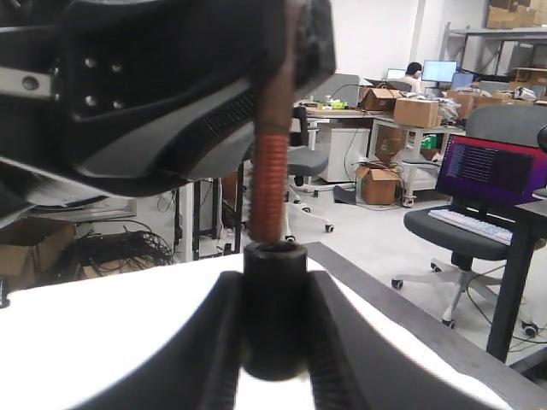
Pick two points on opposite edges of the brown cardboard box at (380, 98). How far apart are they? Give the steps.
Physical span ≈ 18.9 cm
Edge pixels: (380, 110), (381, 89)
Span in pixels = sqrt((381 - 380)^2 + (110 - 89)^2) = 21 px
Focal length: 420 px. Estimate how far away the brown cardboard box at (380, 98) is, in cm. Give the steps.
Depth = focal length * physical span / span in pixels = 420 * 18.9 / 21 = 378.0 cm
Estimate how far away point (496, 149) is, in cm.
203.8
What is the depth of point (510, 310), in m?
1.35
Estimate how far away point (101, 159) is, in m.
0.13
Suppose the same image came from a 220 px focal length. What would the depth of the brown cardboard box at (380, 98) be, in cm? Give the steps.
Depth = focal length * physical span / span in pixels = 220 * 18.9 / 21 = 198.0 cm
